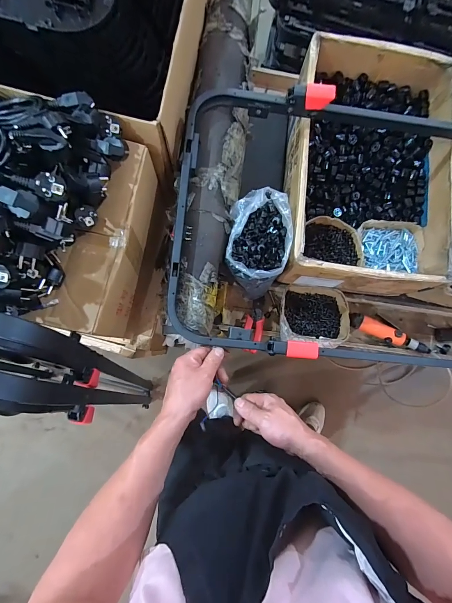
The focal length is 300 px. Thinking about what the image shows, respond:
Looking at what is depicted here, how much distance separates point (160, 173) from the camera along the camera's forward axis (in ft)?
2.04

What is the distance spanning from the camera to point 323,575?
26.2 cm

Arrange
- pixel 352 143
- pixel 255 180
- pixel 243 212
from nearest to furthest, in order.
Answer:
pixel 243 212, pixel 352 143, pixel 255 180

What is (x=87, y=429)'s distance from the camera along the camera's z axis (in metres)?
1.38

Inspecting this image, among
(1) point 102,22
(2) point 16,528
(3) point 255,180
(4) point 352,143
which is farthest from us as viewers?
(2) point 16,528

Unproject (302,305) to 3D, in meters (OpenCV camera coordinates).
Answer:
(0.193, 0.012, 0.764)

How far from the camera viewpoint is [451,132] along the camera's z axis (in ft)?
2.25

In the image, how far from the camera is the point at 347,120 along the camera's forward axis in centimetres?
74.7

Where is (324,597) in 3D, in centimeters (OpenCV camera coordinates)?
(8.1, 24.4, 24.2)

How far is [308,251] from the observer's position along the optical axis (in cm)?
74.7

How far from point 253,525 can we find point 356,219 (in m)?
0.70

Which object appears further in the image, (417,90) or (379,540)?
(417,90)

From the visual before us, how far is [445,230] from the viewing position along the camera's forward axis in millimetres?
653

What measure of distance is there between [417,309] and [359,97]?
56.1 cm

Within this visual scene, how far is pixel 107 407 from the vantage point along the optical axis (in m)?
1.36

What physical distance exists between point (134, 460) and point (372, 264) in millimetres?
652

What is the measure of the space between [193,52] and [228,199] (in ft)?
1.02

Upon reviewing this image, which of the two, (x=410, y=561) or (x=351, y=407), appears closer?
(x=410, y=561)

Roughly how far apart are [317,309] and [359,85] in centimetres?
55.4

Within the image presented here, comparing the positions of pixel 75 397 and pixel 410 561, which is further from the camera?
pixel 75 397

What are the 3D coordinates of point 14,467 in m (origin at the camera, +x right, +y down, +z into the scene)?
(-0.964, 0.759, 1.384)

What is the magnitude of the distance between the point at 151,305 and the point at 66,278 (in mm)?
260

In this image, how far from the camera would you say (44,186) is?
39.5 centimetres
